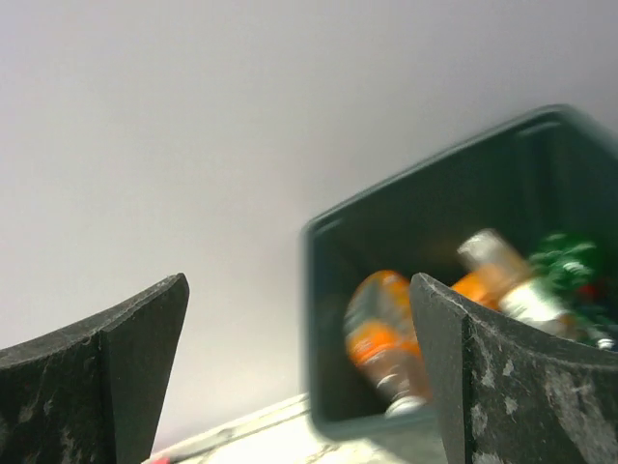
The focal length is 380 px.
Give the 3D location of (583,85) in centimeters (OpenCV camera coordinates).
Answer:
(29.1, -16.0, 40.0)

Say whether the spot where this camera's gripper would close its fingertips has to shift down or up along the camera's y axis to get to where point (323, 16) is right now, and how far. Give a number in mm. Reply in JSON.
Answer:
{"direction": "up", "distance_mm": 215}

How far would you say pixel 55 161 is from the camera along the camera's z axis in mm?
390

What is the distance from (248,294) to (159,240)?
0.145 m

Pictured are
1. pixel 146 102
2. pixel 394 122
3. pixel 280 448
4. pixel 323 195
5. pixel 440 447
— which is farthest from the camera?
pixel 280 448

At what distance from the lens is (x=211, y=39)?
1.109 ft

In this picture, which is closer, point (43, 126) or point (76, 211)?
point (43, 126)

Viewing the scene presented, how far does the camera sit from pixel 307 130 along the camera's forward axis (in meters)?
0.402

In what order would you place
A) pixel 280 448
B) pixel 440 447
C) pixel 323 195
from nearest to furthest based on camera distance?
pixel 440 447, pixel 323 195, pixel 280 448

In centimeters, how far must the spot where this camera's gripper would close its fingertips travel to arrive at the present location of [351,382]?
25.4

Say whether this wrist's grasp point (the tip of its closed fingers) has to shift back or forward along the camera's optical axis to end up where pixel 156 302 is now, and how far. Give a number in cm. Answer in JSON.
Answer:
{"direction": "back", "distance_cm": 2.8}

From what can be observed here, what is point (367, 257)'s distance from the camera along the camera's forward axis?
494 mm

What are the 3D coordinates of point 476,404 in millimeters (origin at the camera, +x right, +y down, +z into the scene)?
(40, 41, 90)

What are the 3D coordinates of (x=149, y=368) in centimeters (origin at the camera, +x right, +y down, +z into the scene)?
(-5.0, 4.1, 11.4)

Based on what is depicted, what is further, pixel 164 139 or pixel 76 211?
pixel 76 211

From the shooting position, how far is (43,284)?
1.612ft

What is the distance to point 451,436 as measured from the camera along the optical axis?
108 millimetres

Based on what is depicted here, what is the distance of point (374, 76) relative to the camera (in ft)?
1.236

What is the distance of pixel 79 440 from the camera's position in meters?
0.081

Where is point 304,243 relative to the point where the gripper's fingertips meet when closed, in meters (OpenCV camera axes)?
(-0.003, -0.009, 0.316)

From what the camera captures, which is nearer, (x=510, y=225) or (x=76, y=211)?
(x=76, y=211)

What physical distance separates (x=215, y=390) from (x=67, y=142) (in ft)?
1.598

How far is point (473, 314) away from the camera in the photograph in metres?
0.098

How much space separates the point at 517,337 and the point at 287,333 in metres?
0.543

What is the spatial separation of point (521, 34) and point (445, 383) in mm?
387

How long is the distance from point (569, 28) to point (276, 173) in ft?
1.070

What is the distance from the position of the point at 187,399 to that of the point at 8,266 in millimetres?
380
